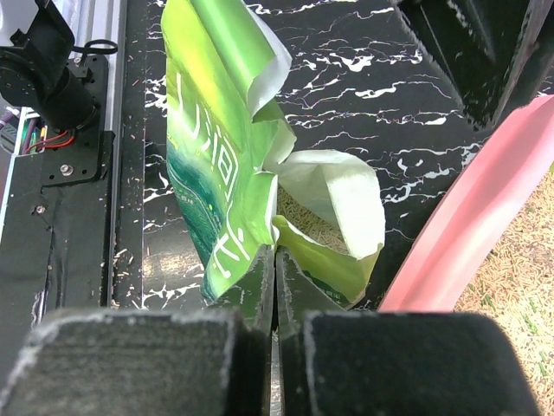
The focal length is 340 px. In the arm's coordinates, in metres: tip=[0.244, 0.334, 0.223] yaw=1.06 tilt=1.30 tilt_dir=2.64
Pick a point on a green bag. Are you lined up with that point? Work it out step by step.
Green bag: pixel (231, 139)
Spot straight below the gripper: (276, 255)
Offset right in the image ~ -0.022 m
Offset up in the image ~ 0.062 m
Image right, in the arm's axes = (cos(yaw), sin(yaw)) = (cos(1.06), sin(1.06)) = (0.489, 0.872)
Image up, in the arm's axes = (-sin(yaw), cos(yaw)) = (-0.872, 0.489)
Move = offset right * image right + offset up * image up = -0.022 * (0.489, 0.872) + 0.062 * (-0.872, 0.489) = (-0.065, 0.011) m
Goal = tip + move = (0.244, 0.334) + (-0.065, 0.011) = (0.179, 0.345) m
Length of the move = sqrt((-0.065)**2 + 0.011**2) = 0.066 m
Lined up (within 0.02 m)? 0.066 >= 0.02, so no
